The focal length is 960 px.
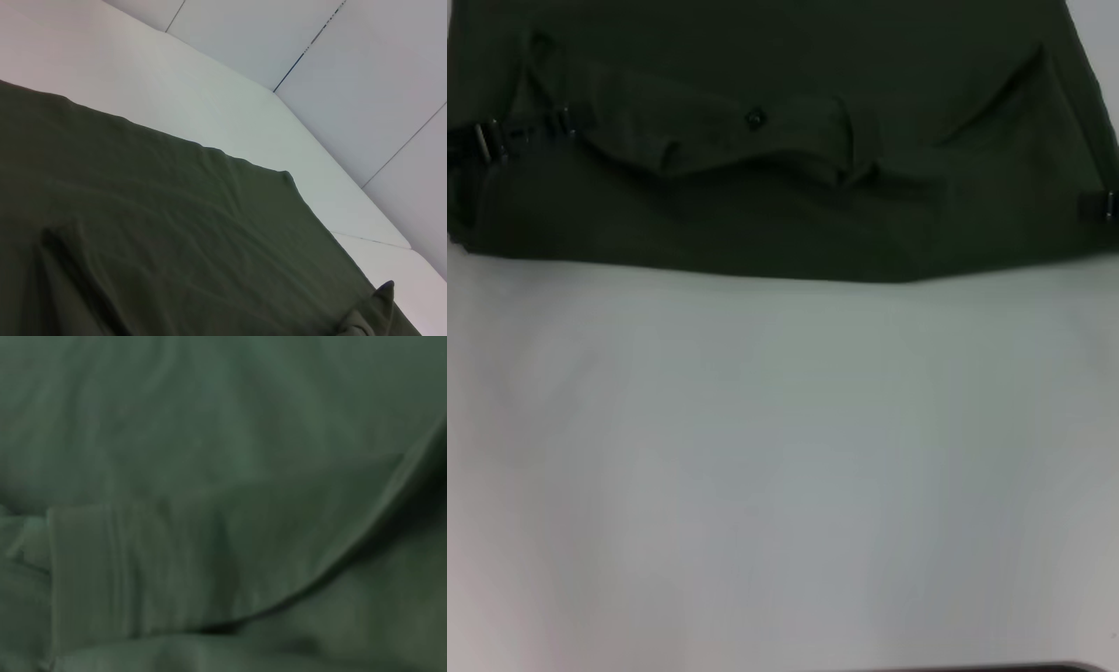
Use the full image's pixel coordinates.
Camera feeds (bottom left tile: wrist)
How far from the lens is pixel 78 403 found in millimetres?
461

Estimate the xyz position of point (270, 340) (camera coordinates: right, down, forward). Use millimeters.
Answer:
(20, -70, 407)

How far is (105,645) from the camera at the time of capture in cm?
34.5

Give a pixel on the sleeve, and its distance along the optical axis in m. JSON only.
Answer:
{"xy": [108, 572], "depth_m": 0.368}

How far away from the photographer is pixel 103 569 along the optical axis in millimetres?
370

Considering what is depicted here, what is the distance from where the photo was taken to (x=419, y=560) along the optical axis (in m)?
0.291

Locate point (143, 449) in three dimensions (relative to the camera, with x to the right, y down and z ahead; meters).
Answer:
(-0.034, -0.023, 0.407)

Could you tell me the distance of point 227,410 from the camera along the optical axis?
39.1 centimetres

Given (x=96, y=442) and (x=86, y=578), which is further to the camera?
(x=96, y=442)

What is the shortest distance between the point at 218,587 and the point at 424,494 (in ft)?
0.252

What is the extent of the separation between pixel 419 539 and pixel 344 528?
2.8cm

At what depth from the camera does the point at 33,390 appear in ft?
1.618

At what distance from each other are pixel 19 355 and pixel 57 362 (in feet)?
0.121

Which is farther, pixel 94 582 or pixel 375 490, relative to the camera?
pixel 94 582

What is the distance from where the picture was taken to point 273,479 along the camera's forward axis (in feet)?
1.146

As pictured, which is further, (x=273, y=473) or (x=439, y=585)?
(x=273, y=473)

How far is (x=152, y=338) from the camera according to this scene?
46.1cm

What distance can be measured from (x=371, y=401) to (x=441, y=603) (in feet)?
0.314
